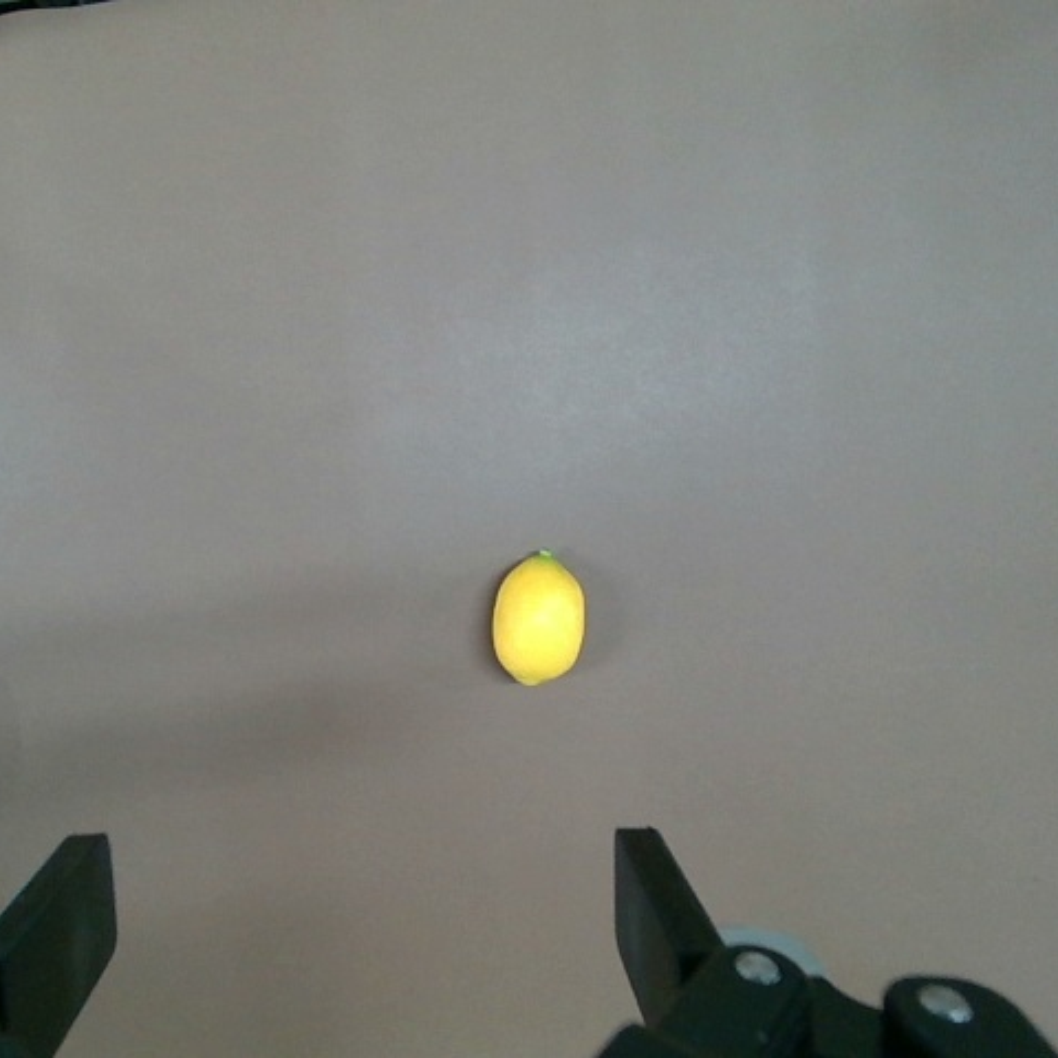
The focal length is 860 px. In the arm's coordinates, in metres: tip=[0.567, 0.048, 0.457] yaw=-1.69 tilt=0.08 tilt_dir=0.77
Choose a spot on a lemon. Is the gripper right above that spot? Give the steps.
Lemon: pixel (536, 627)
Going straight down, the gripper lands at: (439, 571)
Gap right in the picture ~ 0.065 m
Gap up in the picture ~ -0.031 m
Picture right, in the arm's axes = (cos(yaw), sin(yaw)) = (cos(-1.69), sin(-1.69)) = (-0.119, -0.993)
Picture up, in the arm's axes = (-sin(yaw), cos(yaw)) = (0.993, -0.119)
Move = gap right * picture right + gap up * picture up = 0.065 * (-0.119, -0.993) + (-0.031) * (0.993, -0.119) = (-0.039, -0.061) m
Target = tip + move = (0.567, 0.048) + (-0.039, -0.061) = (0.528, -0.013) m
Distance to move = sqrt((-0.039)**2 + (-0.061)**2) = 0.072 m
Lined up (within 0.02 m)? 0.072 >= 0.02, so no
